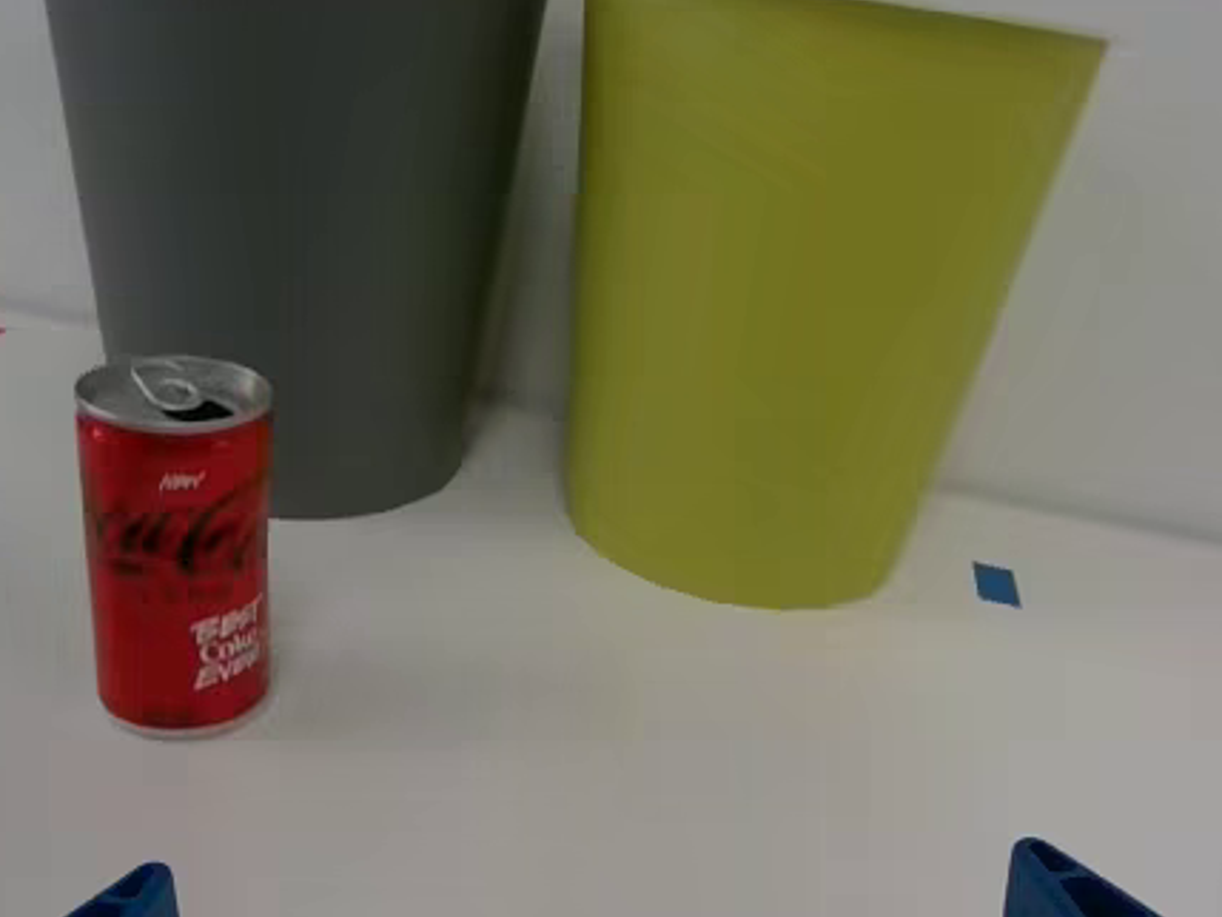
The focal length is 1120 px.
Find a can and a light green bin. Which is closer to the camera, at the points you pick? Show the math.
Can: pixel (175, 545), depth ~ 30.6 cm
Light green bin: pixel (801, 303), depth ~ 39.7 cm
Depths: 30.6 < 39.7
Closer: can
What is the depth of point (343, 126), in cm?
39.4
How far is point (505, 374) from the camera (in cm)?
61.6
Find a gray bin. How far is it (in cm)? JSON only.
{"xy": [286, 186], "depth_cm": 40.1}
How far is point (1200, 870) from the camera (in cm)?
35.4
